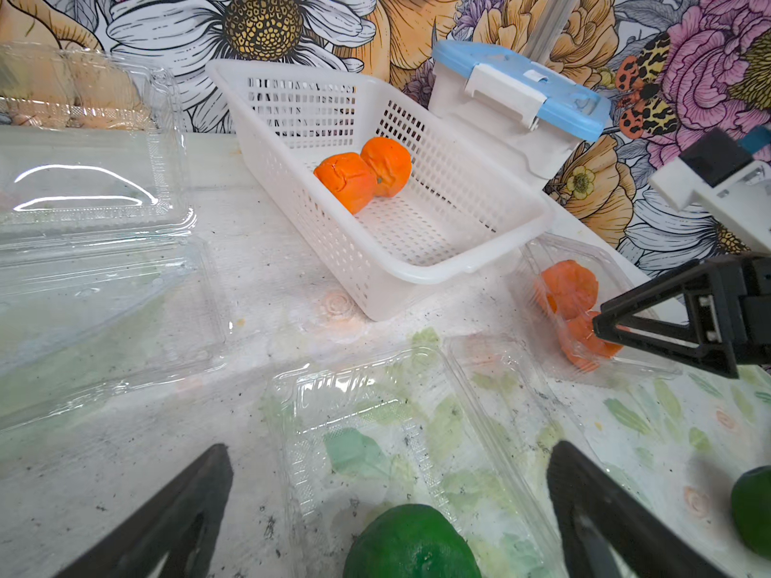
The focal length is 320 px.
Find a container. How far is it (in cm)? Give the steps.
Location: (515, 109)
Endpoints: (434, 72), (576, 146)
Size in the image = √((576 - 434)² + (146 - 72)²) = 160 px
Real size ≈ 21.0 cm
Depth = focal length · real size / size in the image = 320 · 21.0 / 160 = 42.0 cm
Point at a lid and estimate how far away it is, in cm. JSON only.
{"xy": [576, 109], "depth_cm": 38.5}
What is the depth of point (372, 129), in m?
0.52
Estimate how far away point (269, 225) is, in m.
0.34
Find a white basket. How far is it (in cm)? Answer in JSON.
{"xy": [463, 213], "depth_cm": 44.8}
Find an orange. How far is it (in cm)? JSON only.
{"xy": [386, 155], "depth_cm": 41.6}
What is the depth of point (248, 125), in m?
0.32
